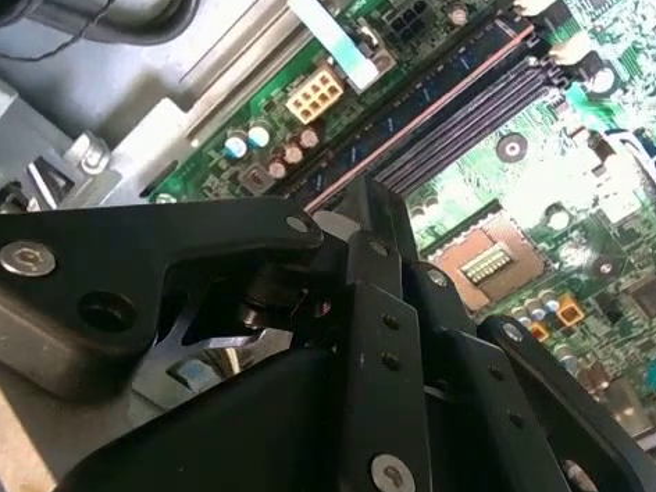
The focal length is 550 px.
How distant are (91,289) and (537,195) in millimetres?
186

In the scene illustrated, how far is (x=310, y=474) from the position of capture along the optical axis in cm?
6.8

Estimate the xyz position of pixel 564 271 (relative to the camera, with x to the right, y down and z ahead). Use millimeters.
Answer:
(104, 11, 236)

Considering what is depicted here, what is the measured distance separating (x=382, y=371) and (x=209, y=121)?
0.522 feet

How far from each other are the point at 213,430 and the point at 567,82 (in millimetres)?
161

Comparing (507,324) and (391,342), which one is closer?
(391,342)

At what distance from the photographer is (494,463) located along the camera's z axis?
72mm

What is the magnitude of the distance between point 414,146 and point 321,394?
0.448 feet

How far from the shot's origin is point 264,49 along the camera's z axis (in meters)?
0.199

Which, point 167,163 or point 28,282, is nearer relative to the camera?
point 28,282

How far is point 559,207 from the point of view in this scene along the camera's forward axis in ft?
0.717

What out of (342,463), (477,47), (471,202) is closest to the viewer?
(342,463)

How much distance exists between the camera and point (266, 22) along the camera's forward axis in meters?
0.197

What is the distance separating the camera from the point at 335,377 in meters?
0.082

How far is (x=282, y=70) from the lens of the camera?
0.191 m

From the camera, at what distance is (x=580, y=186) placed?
0.699 feet

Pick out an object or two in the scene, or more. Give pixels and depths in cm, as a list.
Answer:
- ram (438,100): 16.2 cm

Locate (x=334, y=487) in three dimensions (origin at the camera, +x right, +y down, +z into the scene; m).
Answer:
(0.001, 0.026, 0.061)
